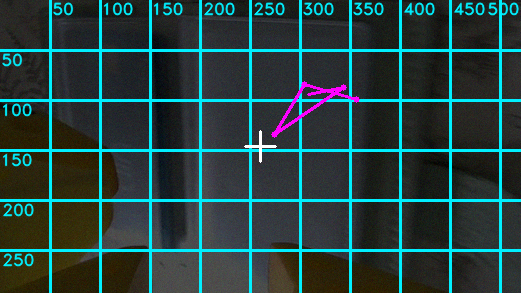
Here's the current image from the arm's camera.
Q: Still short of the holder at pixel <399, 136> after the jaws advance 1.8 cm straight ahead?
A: yes
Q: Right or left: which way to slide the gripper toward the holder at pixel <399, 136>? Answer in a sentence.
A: In the photo, the holder at pixel <399, 136> is found to the right of the gripper.
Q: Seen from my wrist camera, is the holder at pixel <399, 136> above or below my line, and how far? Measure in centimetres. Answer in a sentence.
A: The gripper's vertical error to the holder at pixel <399, 136>, expressed in its own frame, is 1.5 cm up.
